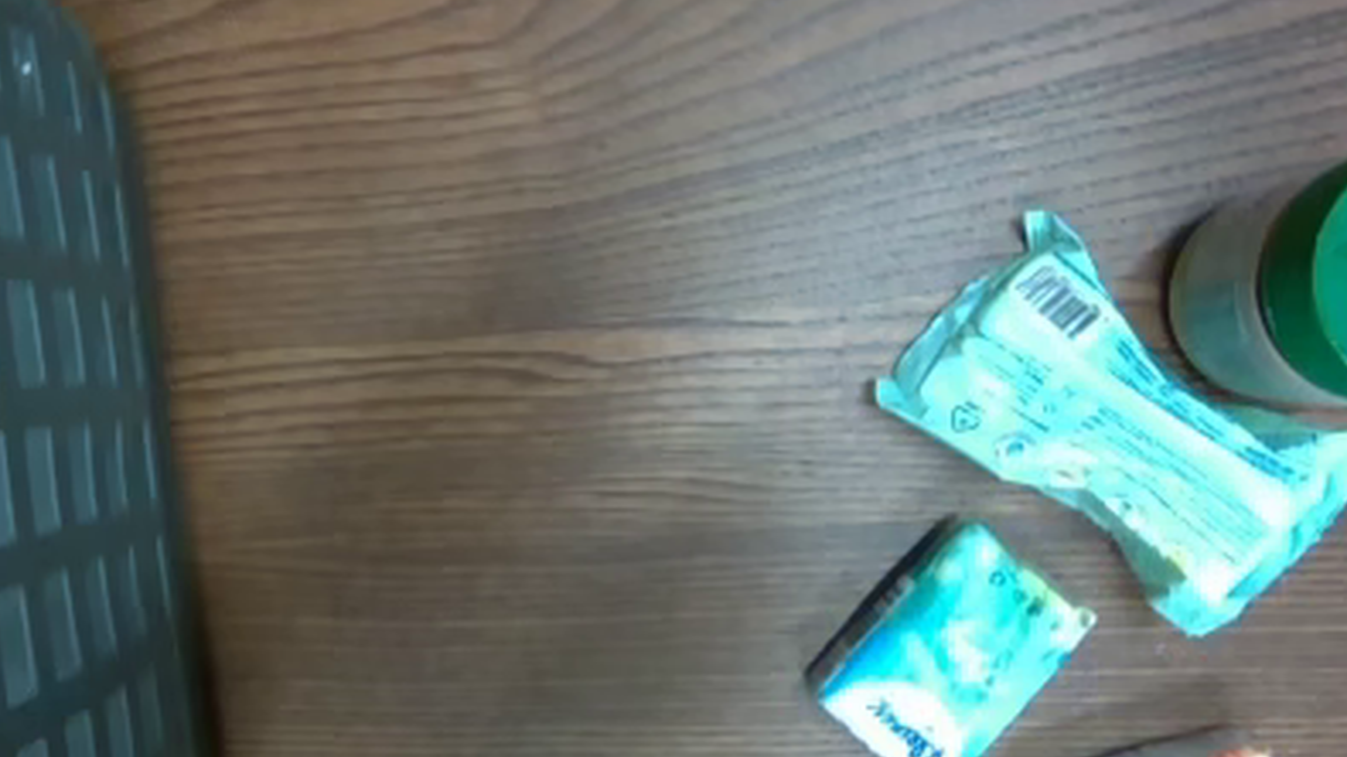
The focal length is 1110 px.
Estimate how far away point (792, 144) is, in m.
0.362
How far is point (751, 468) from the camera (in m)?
0.371
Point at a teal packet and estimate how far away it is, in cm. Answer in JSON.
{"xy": [1215, 485], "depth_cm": 31.9}
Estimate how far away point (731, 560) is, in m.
0.374
